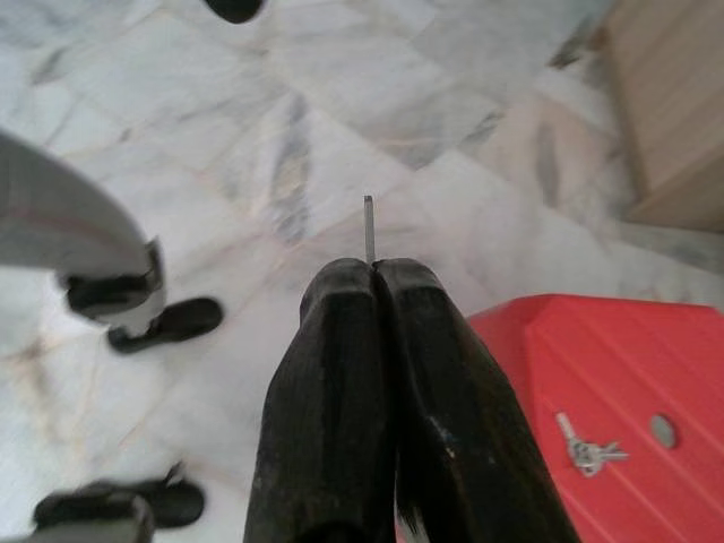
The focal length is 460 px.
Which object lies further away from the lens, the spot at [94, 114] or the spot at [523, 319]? the spot at [94, 114]
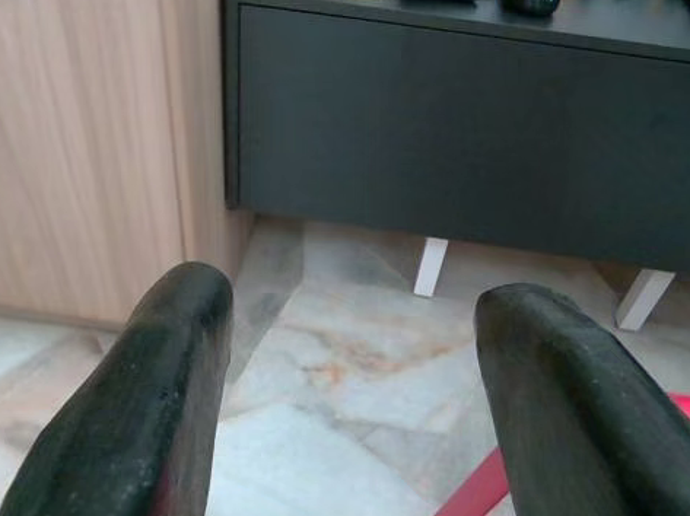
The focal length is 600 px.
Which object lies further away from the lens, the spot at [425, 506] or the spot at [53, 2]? the spot at [425, 506]
